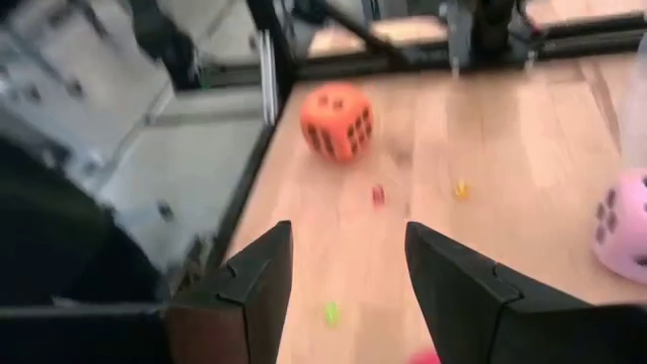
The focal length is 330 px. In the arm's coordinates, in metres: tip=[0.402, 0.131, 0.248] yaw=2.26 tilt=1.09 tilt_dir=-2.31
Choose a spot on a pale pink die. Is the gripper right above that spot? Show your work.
Pale pink die: at (621, 213)
Spot straight below the gripper: below the picture
Gap right in the picture: about 0.202 m
Gap up in the picture: about 0.103 m
Picture right, in the arm's axes = (cos(yaw), sin(yaw)) = (cos(2.26), sin(2.26)) = (-0.636, 0.772)
Picture up, in the arm's axes = (-sin(yaw), cos(yaw)) = (-0.772, -0.636)
Move = gap right * picture right + gap up * picture up = 0.202 * (-0.636, 0.772) + 0.103 * (-0.772, -0.636) = (-0.208, 0.090) m
Goal = tip + move = (0.402, 0.131) + (-0.208, 0.090) = (0.194, 0.221) m
Distance to move = sqrt((-0.208)^2 + 0.090^2) = 0.227 m
Lined up (within 0.02 m)? 0.227 >= 0.02, so no
